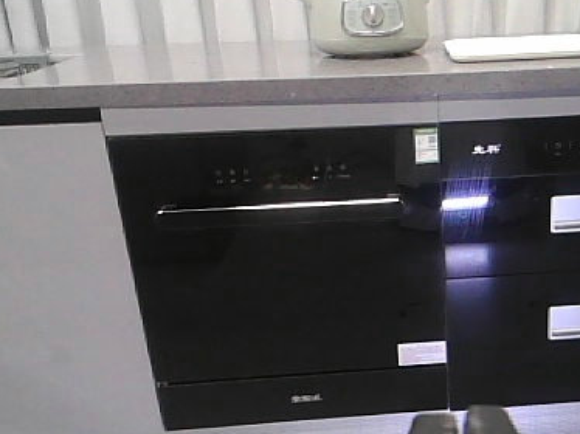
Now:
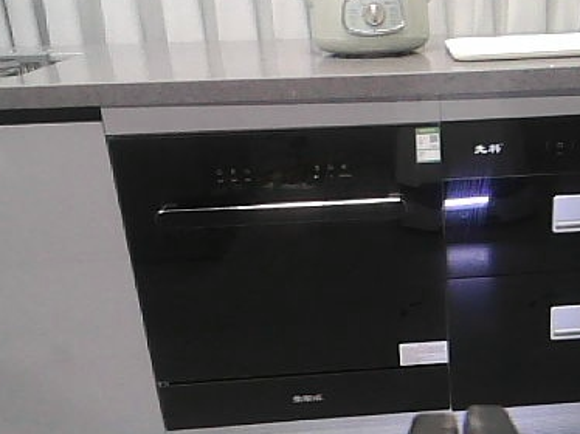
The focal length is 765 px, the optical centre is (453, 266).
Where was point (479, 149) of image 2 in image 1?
[478, 150]
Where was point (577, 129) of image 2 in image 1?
[575, 130]
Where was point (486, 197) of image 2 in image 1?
[485, 197]
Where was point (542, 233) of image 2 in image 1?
[540, 233]
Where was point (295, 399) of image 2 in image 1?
[294, 399]
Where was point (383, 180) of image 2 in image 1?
[382, 181]
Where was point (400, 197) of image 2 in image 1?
[399, 198]
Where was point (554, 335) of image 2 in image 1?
[552, 335]
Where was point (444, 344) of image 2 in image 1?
[442, 344]
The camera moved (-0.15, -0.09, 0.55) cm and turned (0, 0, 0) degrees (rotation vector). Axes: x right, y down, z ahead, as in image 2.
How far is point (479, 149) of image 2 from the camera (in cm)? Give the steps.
Same point in image 1: (478, 150)
Lens distortion: small
With the camera's turn undone = (478, 150) rotated by (0, 0, 0) degrees = (478, 150)
Parallax in x = 478 - 479 = -1 px, too small to triangulate
Depth by eye ≈ 141.2 cm
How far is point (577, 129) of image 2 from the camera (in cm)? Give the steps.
Same point in image 1: (575, 130)
Lens distortion: small
With the camera's turn undone = (575, 130) rotated by (0, 0, 0) degrees = (575, 130)
Parallax in x = 575 - 577 = -2 px, too small to triangulate
Depth by eye ≈ 141.4 cm
